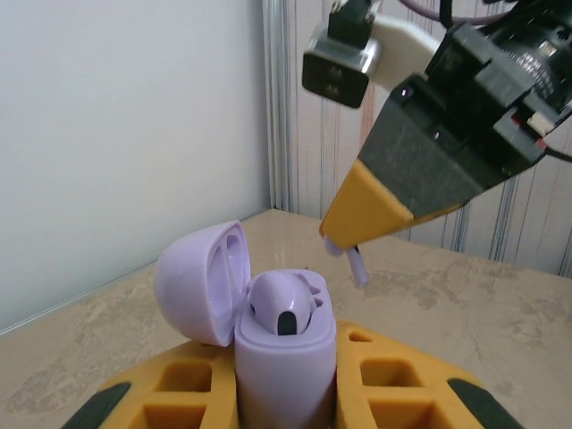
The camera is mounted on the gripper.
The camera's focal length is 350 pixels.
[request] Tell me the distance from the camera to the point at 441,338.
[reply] 46.8 centimeters
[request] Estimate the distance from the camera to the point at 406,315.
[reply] 51.5 centimeters
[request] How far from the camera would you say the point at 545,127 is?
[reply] 14.2 centimeters
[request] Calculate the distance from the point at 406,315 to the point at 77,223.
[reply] 59.4 centimeters
